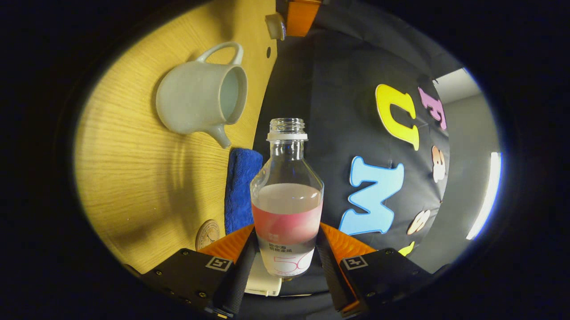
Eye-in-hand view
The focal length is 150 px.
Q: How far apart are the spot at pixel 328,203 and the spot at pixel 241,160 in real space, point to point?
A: 0.345 m
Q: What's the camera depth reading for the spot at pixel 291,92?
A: 0.443 m
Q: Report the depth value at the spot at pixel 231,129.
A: 0.286 m
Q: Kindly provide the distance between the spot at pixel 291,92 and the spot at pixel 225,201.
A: 0.444 m
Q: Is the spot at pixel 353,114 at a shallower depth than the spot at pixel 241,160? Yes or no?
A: No
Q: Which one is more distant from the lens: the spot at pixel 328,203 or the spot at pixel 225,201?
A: The spot at pixel 328,203
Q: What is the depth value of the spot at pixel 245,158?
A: 0.314 m
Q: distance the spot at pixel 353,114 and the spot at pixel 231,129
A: 0.414 m
